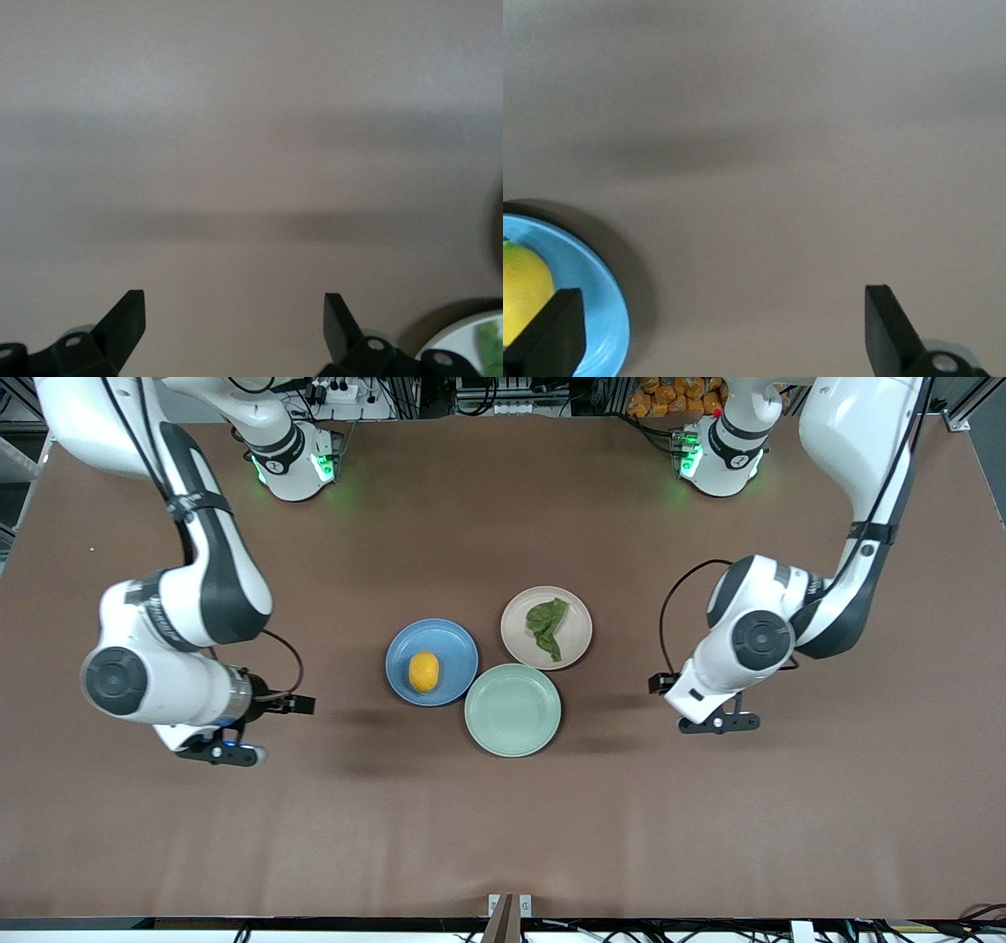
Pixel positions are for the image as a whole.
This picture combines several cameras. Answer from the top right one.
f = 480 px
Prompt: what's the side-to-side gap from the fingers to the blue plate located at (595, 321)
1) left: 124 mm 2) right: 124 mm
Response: 1) left: 124 mm

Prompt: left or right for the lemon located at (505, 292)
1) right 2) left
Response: 2) left

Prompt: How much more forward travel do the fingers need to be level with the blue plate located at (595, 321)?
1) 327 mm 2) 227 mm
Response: 2) 227 mm

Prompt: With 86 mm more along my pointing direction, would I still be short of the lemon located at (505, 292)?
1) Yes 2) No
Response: 1) Yes

